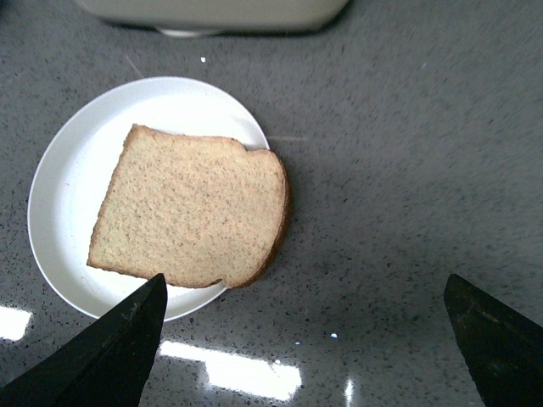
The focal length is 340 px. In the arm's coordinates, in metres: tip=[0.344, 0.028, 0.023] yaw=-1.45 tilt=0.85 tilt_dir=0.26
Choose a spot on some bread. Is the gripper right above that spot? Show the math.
Bread: pixel (195, 208)
Spot straight below the gripper: (312, 303)
Gap right in the picture ≈ -0.077 m
Gap up in the picture ≈ 0.061 m
Picture right, in the arm's axes = (cos(yaw), sin(yaw)) = (cos(-1.45), sin(-1.45)) = (0.121, -0.993)
Picture up, in the arm's axes = (-sin(yaw), cos(yaw)) = (0.993, 0.121)
Move = gap right * picture right + gap up * picture up = -0.077 * (0.121, -0.993) + 0.061 * (0.993, 0.121) = (0.051, 0.084) m
Target = tip + move = (0.344, 0.028) + (0.051, 0.084) = (0.395, 0.112) m
Length of the move = sqrt(0.051^2 + 0.084^2) = 0.098 m
Lined up (within 0.02 m)? 0.098 >= 0.02, so no
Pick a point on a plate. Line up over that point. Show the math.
Plate: pixel (78, 163)
Spot straight below the gripper: (312, 303)
Gap right in the picture ≈ -0.188 m
Gap up in the picture ≈ 0.107 m
Picture right, in the arm's axes = (cos(yaw), sin(yaw)) = (cos(-1.45), sin(-1.45)) = (0.121, -0.993)
Picture up, in the arm's axes = (-sin(yaw), cos(yaw)) = (0.993, 0.121)
Move = gap right * picture right + gap up * picture up = -0.188 * (0.121, -0.993) + 0.107 * (0.993, 0.121) = (0.084, 0.200) m
Target = tip + move = (0.344, 0.028) + (0.084, 0.200) = (0.428, 0.228) m
Length of the move = sqrt(0.084^2 + 0.200^2) = 0.217 m
Lined up before the move (within 0.02 m)? 0.217 >= 0.02, so no
